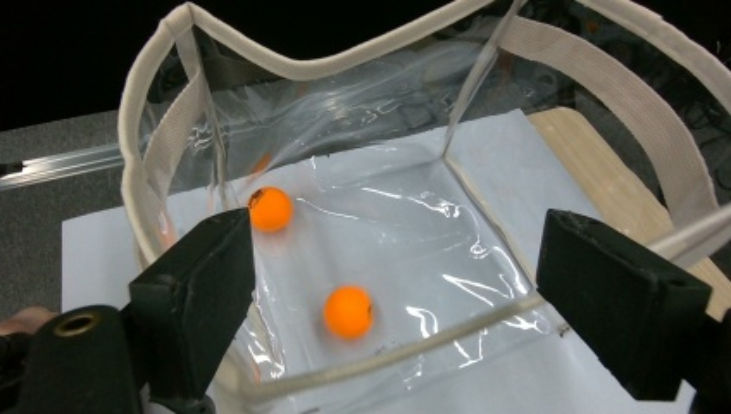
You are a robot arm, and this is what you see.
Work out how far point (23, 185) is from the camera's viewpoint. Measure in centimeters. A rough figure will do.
The depth is 112 centimeters.
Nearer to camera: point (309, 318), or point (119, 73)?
The nearer one is point (309, 318).
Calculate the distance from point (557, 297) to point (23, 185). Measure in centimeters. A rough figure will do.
Approximately 149 centimeters.
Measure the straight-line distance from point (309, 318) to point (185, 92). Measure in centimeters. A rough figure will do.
Looks like 20 centimeters.
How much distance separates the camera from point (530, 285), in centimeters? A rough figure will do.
34 centimeters or so.
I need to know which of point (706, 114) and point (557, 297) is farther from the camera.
Point (706, 114) is farther.
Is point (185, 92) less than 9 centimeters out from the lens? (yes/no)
No.
